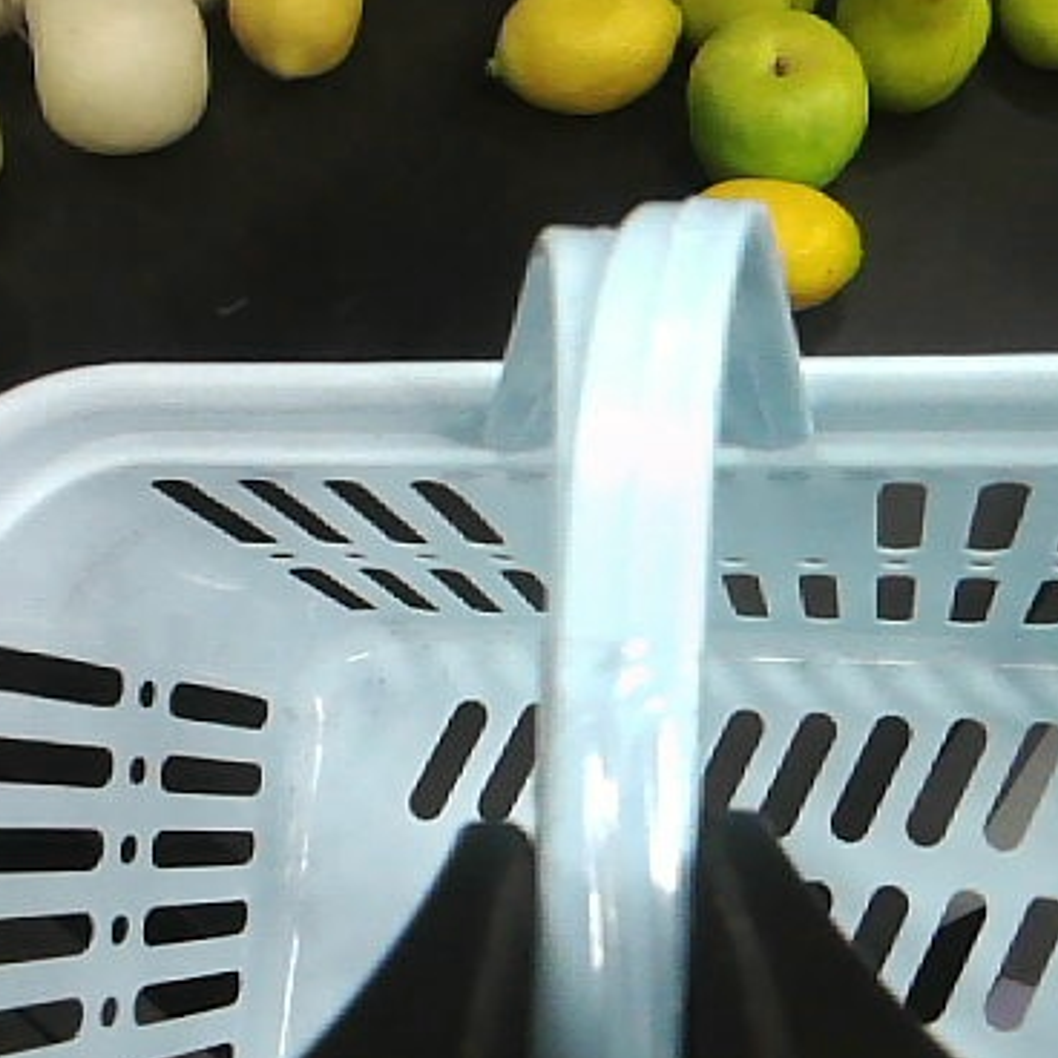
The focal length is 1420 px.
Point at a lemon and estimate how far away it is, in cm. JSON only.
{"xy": [590, 35], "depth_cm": 62.8}
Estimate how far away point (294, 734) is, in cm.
35.1
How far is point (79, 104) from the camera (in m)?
0.606
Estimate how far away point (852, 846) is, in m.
0.336
